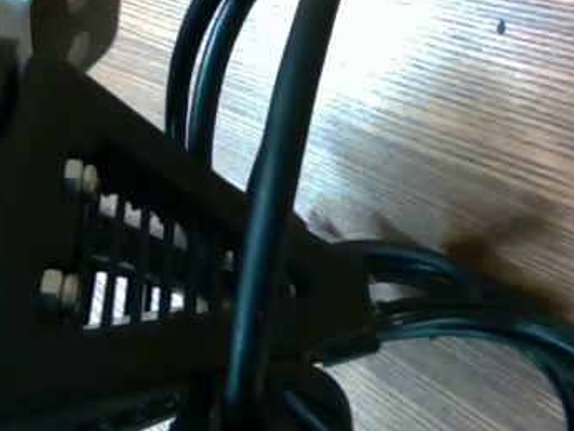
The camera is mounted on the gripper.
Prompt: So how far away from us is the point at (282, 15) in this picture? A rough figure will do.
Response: 10 inches

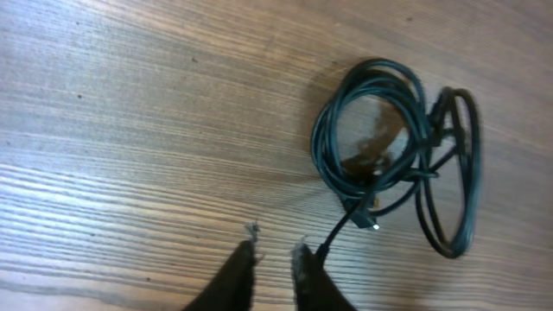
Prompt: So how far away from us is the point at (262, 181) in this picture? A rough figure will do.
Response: 10 inches

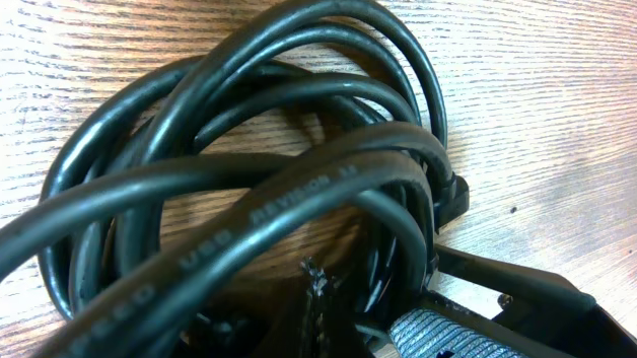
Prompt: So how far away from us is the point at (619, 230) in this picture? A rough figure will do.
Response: 11 inches

